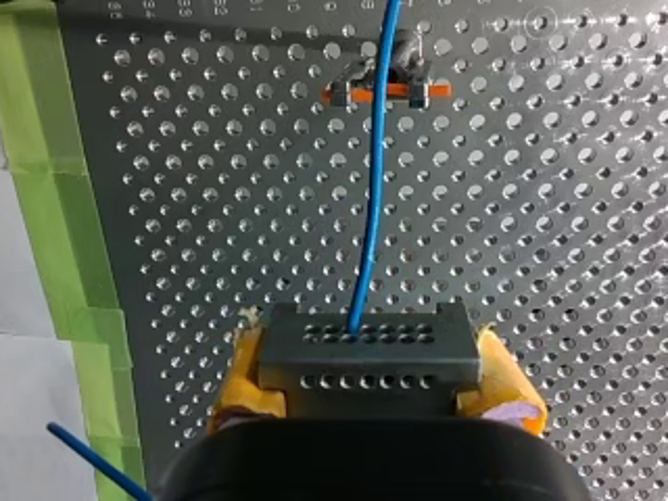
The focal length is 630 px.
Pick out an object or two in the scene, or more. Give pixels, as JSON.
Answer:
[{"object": "cable", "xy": [372, 209]}, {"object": "connector", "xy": [370, 351]}, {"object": "orange bar", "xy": [387, 94]}]

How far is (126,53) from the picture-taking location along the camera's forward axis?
363 mm

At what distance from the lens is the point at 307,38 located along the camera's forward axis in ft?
1.136

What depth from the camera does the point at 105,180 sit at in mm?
394

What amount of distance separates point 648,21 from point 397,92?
20.1 centimetres

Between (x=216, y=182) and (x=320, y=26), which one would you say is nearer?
(x=320, y=26)

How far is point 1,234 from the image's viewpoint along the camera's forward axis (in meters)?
0.419

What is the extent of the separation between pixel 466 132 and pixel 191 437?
0.959ft

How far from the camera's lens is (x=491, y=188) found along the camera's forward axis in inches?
14.28

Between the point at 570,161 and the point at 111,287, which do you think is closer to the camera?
the point at 570,161

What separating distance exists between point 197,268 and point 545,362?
0.765 ft

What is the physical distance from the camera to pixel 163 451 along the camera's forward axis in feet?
1.541

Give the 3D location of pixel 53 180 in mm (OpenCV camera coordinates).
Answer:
(-173, -43, 398)

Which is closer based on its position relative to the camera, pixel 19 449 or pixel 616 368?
pixel 616 368

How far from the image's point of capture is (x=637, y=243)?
363 millimetres

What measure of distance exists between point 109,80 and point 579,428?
14.51 inches

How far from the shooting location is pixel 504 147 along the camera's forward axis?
1.158 feet

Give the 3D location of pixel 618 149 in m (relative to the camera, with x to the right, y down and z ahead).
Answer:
(0.158, -0.056, 0.345)
